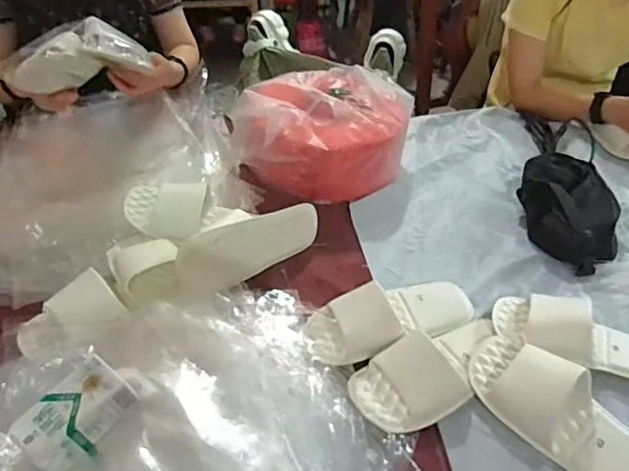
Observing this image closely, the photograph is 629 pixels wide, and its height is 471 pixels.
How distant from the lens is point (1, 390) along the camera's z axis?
564 mm

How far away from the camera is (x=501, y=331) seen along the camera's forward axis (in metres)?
0.659

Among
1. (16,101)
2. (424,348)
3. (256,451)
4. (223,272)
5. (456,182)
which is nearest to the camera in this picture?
(256,451)

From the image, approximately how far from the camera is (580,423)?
56.5 centimetres

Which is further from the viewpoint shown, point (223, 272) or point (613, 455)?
point (223, 272)

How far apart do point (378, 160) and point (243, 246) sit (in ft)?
0.946

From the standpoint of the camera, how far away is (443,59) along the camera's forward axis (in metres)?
1.458

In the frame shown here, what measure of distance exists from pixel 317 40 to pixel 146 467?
2409 millimetres

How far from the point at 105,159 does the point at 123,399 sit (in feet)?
1.673

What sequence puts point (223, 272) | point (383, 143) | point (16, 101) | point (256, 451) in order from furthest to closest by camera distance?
point (16, 101) > point (383, 143) > point (223, 272) > point (256, 451)

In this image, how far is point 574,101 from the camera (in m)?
0.990

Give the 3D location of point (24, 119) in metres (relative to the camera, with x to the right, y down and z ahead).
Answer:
(-0.558, -0.222, 0.983)

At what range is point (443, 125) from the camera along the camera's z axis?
1051 millimetres

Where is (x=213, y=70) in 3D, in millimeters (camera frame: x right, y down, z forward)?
(-519, -849, 2637)

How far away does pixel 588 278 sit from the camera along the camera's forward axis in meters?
0.745

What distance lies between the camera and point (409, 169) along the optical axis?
94.0cm

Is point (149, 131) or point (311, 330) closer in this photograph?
point (311, 330)

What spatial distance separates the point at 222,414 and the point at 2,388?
250 mm

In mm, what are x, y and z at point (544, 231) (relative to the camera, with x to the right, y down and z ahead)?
(354, -6, 788)

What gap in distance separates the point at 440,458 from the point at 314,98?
1.873 ft

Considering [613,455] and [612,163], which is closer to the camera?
[613,455]

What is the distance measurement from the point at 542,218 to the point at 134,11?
35.92 inches

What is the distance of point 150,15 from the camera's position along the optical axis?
1.124 meters
